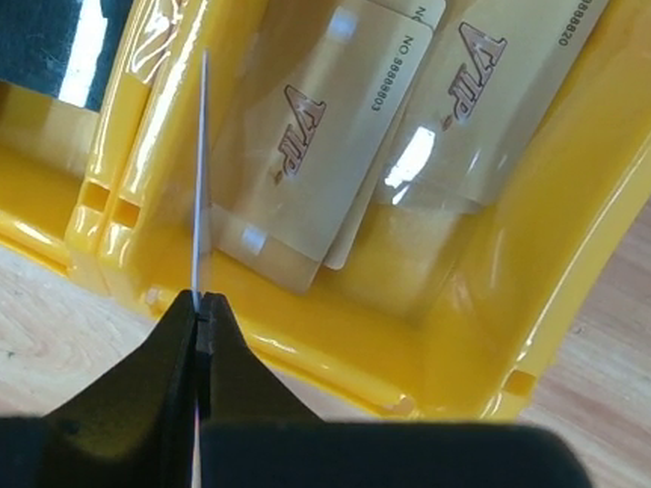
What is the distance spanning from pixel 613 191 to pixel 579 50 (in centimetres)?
7.0

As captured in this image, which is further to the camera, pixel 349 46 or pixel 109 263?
pixel 349 46

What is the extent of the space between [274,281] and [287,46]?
83 mm

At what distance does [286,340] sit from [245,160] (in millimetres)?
64

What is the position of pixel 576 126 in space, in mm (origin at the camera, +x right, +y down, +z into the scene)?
(70, -33, 194)

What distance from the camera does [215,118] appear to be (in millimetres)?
203

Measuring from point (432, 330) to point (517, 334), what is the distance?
6.2 cm

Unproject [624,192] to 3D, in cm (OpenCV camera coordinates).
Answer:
(6.8, -1.2, 16.1)

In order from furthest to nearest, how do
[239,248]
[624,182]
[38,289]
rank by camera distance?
[38,289], [239,248], [624,182]

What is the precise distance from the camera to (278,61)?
215mm

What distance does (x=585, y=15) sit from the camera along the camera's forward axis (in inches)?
8.18

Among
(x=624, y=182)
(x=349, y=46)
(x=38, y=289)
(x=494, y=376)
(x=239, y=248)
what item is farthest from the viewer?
(x=38, y=289)

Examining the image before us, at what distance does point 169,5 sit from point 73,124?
0.107 m

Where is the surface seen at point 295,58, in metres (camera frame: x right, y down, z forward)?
(-0.010, -0.061, 0.213)

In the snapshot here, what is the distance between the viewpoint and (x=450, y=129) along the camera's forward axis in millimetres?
220

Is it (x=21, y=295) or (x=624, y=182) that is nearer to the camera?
(x=624, y=182)

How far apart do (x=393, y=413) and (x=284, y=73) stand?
0.391 ft

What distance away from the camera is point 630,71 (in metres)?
0.178

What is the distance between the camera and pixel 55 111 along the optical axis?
23.6cm

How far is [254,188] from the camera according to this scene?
0.752 feet

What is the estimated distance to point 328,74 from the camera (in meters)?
0.212

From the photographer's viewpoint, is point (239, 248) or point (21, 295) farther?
point (21, 295)

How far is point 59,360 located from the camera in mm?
278
